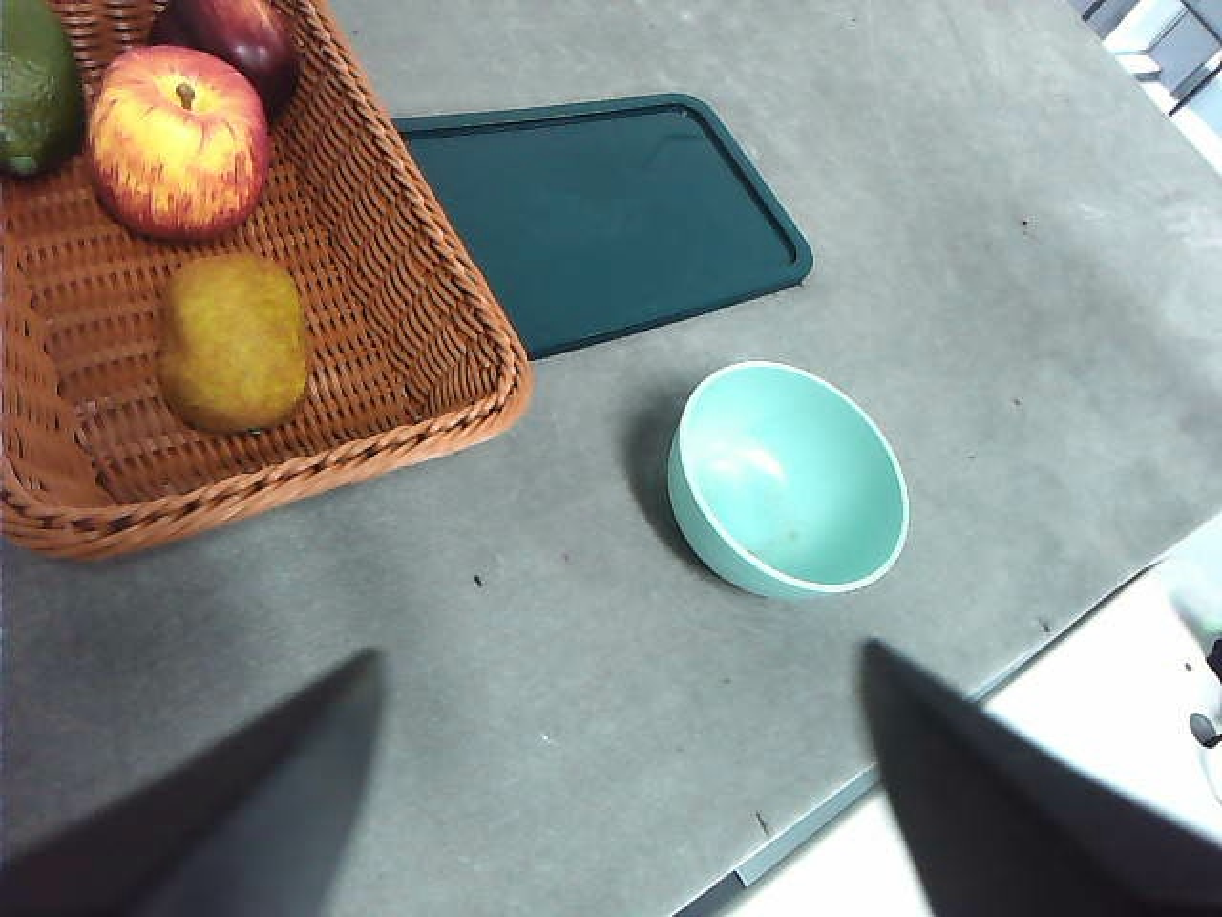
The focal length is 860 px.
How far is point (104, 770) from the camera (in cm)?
29.2
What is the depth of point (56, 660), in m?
0.302
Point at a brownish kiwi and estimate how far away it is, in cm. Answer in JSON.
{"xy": [233, 344], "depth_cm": 32.2}
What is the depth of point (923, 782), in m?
0.100
